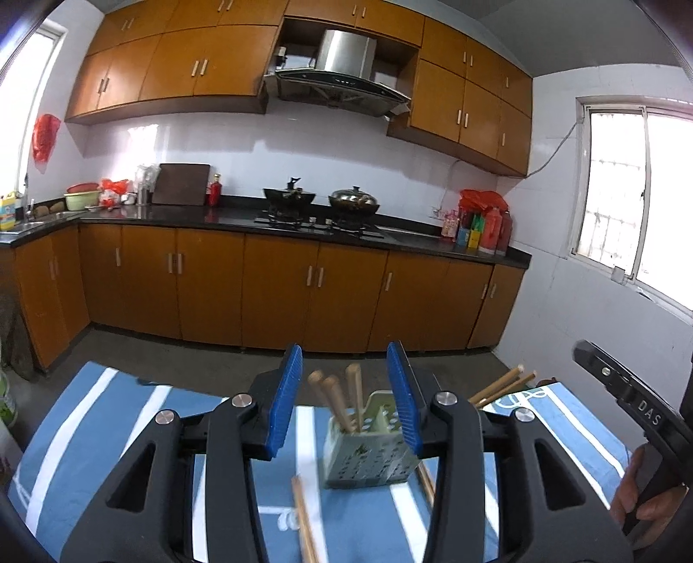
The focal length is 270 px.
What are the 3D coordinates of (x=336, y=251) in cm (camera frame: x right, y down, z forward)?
(-4.5, -15.3, 137.6)

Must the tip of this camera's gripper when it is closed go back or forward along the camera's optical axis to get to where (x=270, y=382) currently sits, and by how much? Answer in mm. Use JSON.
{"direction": "back", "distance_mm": 41}

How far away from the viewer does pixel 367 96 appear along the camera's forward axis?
4.330 ft

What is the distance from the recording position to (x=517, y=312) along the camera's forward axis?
1769 mm

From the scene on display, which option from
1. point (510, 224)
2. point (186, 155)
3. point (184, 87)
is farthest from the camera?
point (510, 224)

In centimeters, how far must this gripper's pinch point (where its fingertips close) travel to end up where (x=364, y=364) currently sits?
157.3

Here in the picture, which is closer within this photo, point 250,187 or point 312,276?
point 312,276

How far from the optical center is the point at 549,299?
147.6cm

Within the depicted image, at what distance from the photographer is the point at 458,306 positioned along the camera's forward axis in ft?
5.487

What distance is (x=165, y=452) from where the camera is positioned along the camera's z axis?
0.164 ft

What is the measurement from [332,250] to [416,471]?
1.150m

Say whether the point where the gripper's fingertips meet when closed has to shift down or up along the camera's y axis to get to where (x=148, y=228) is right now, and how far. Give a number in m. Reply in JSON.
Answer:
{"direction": "up", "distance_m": 0.312}

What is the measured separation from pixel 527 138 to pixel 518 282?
1196 millimetres

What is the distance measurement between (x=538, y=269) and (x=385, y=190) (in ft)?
4.268

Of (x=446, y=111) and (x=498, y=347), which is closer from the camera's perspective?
(x=446, y=111)

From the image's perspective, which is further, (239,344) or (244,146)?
(244,146)

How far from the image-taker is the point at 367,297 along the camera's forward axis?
4.943ft

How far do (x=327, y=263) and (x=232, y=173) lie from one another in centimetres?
97.1

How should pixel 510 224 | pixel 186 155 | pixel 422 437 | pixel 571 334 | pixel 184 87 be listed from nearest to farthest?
pixel 422 437
pixel 184 87
pixel 571 334
pixel 186 155
pixel 510 224

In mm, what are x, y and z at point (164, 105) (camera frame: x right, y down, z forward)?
(-1174, -1136, 1148)

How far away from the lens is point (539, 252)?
159.1 cm

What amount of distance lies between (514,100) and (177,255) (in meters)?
2.576

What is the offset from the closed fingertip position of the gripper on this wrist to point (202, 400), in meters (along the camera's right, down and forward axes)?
(-0.245, 0.171, 0.248)

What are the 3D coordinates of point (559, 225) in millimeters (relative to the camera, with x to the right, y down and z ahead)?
(1508, -390, 1410)

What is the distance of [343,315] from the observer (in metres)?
1.515

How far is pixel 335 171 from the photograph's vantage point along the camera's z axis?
1.764 metres

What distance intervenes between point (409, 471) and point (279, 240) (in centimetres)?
117.8
